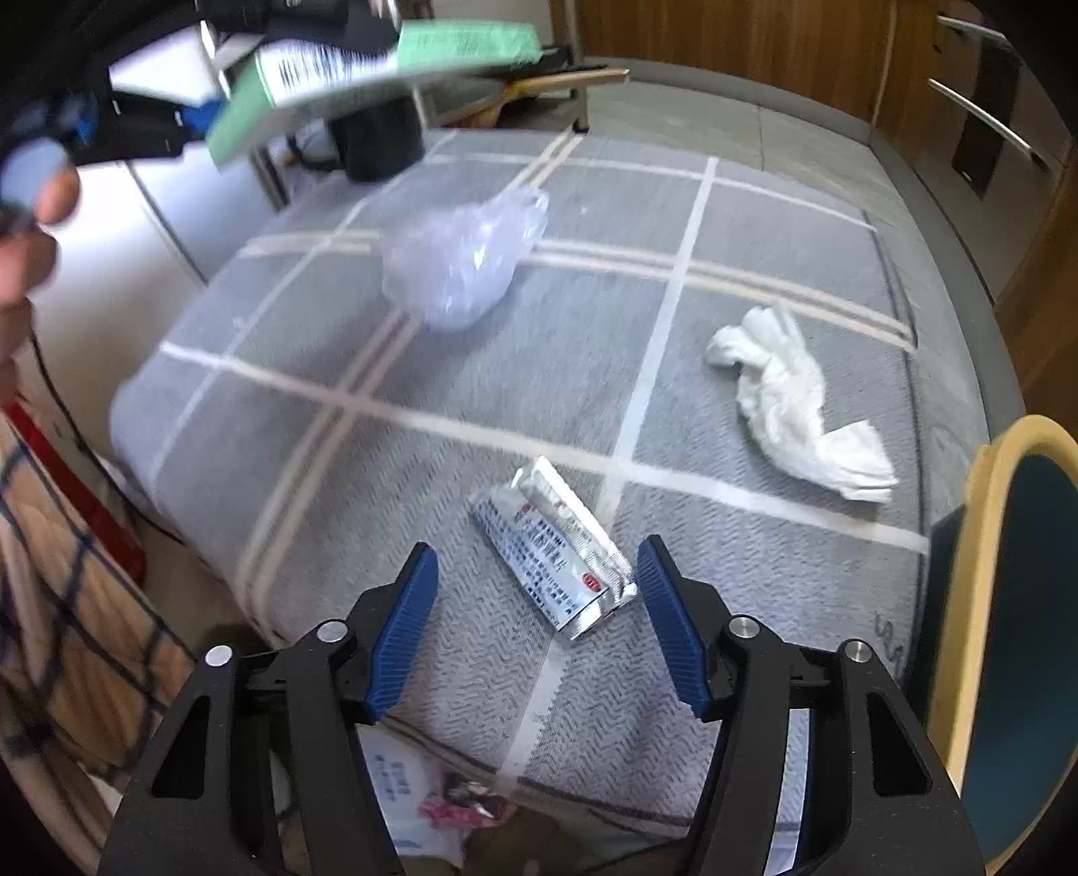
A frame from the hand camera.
Question: If the silver foil packet located at column 556, row 546 should be pushed away from the scrunched white tissue, do the fingers go on its left or right side in the camera image? Answer in JSON.
Answer: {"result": "right"}

Question: Splitting the image with a vertical line between the scrunched white tissue and the silver foil packet located at column 556, row 546, is the silver foil packet located at column 556, row 546 in the left or right part? Answer in JSON.
Answer: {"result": "left"}

Question: Turn the image a quarter turn counterclockwise. Which of the scrunched white tissue or the silver foil packet located at column 556, row 546 would then be further right? Answer in JSON.
Answer: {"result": "the silver foil packet"}

Question: A caption banner slides in from one edge of the photo. From which edge, bottom or top, must it come to cover the silver foil packet located at column 556, row 546 before the scrunched white tissue? Answer in JSON.
Answer: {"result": "bottom"}

Question: Starting from the centre of the picture, which direction leads away from the grey checked cloth located at column 324, row 432, right or left? Answer in JSON.
Answer: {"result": "right"}

